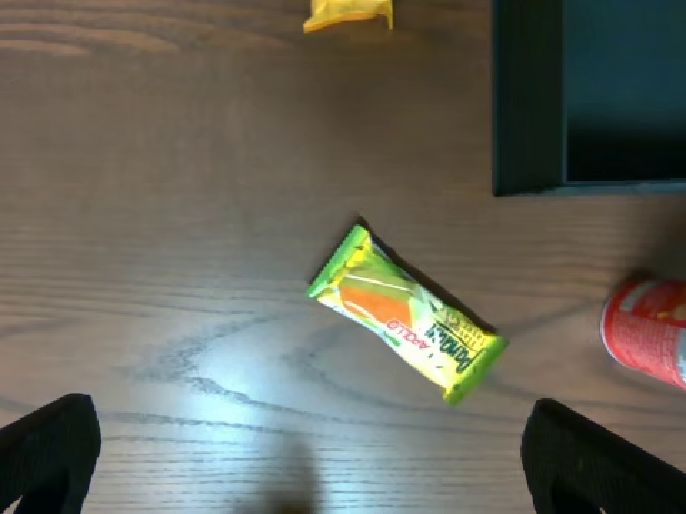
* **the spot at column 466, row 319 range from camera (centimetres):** 31
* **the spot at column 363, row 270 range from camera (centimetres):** 30
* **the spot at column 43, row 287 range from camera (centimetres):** 31
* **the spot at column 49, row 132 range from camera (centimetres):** 30
